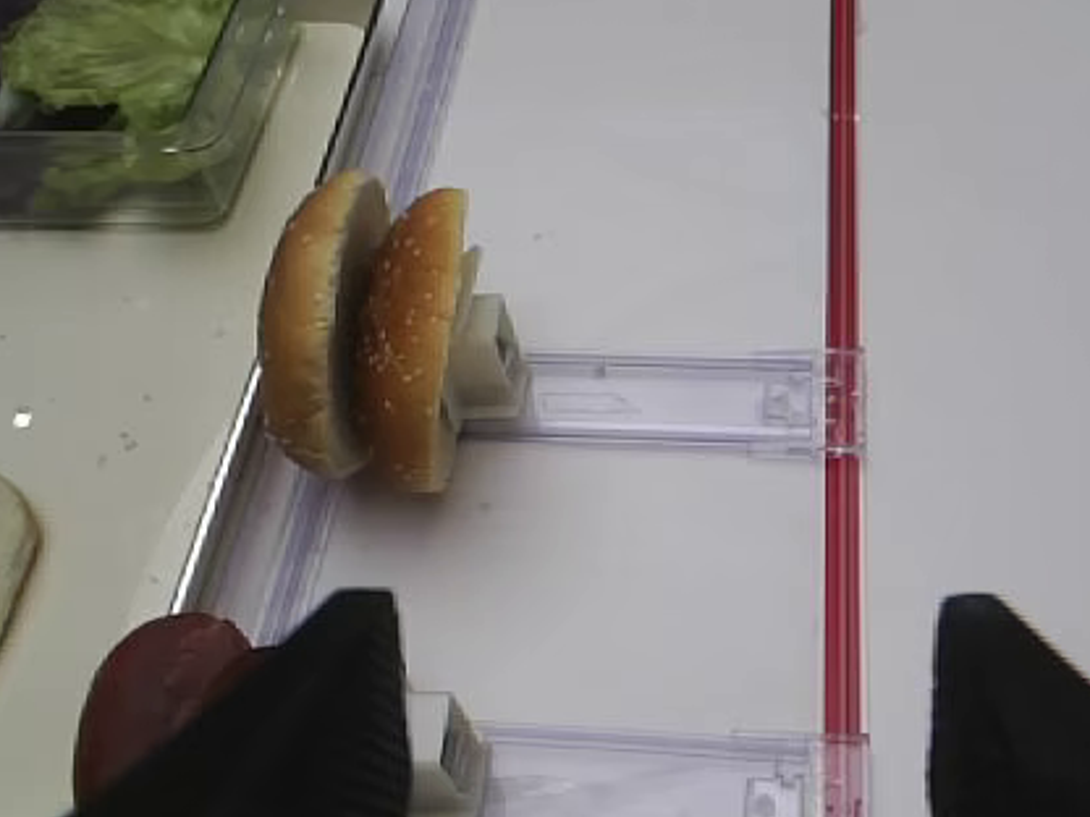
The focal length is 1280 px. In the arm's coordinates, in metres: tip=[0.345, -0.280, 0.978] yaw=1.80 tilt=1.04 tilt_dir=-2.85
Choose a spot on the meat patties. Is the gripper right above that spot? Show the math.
Meat patties: pixel (153, 700)
Going straight down, the gripper lands: below the picture
Error right in the picture ≈ -0.138 m
Error up in the picture ≈ 0.063 m
Picture right, in the arm's axes = (cos(yaw), sin(yaw)) = (cos(1.80), sin(1.80)) = (-0.227, 0.974)
Picture up, in the arm's axes = (-sin(yaw), cos(yaw)) = (-0.974, -0.227)
Move = error right × picture right + error up × picture up = -0.138 × (-0.227, 0.974) + 0.063 × (-0.974, -0.227) = (-0.030, -0.149) m
Goal = tip + move = (0.345, -0.280) + (-0.030, -0.149) = (0.315, -0.429) m
Length of the move = √((-0.030)² + (-0.149)²) = 0.152 m
Lined up (within 0.02 m)? 0.152 ≥ 0.02, so no
